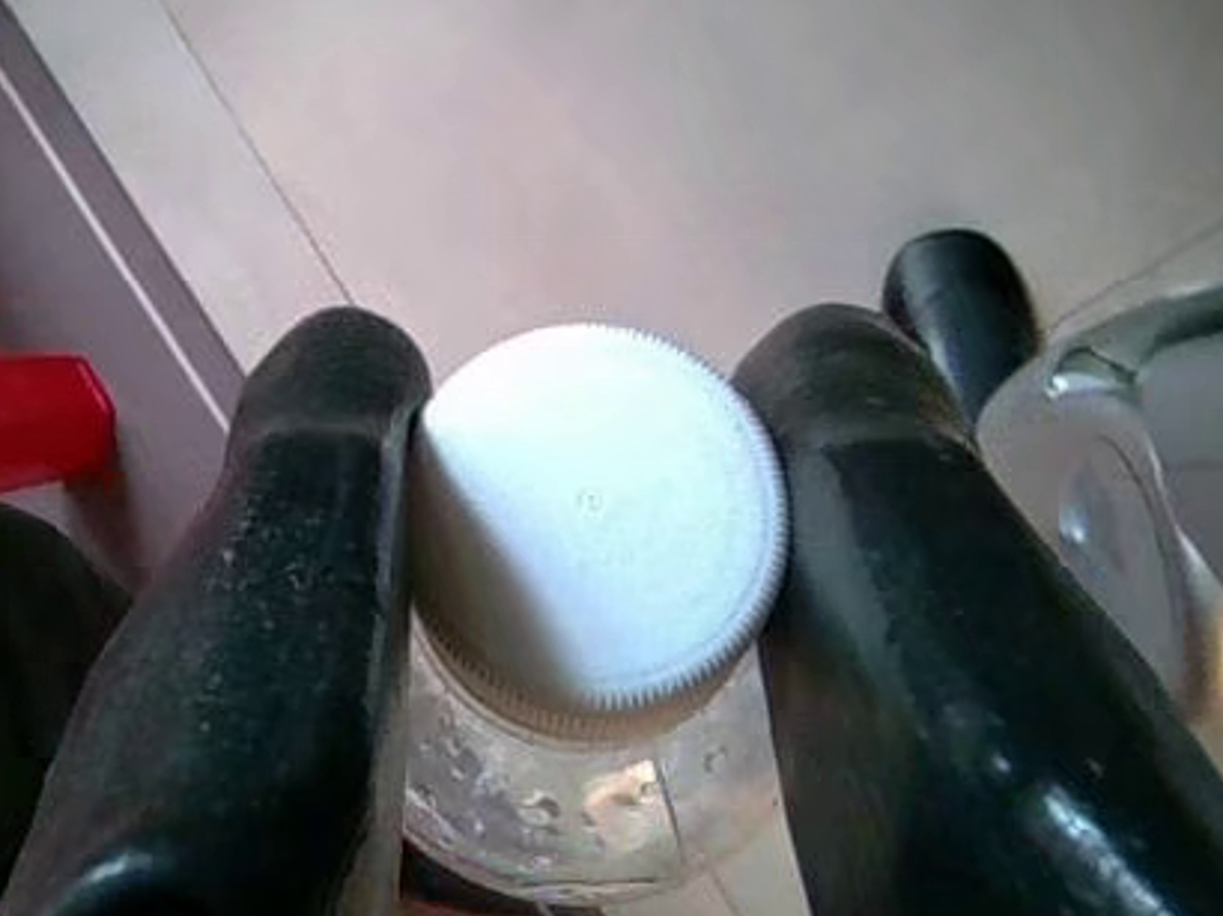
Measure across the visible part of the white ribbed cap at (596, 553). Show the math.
Physical span ≈ 2.9 cm
Opposite edges: (596, 326), (596, 738)
Span in pixels = 738 - 326 = 412 px
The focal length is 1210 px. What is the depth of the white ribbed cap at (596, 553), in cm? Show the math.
Distance from the camera = focal length × physical span / span in pixels = 1210 × 2.9 / 412 = 8.5 cm
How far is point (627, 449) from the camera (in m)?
0.084
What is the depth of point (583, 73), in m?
0.666
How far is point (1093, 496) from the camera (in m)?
0.325
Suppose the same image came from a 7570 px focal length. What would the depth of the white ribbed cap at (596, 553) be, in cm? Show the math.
Distance from the camera = focal length × physical span / span in pixels = 7570 × 2.9 / 412 = 53.3 cm
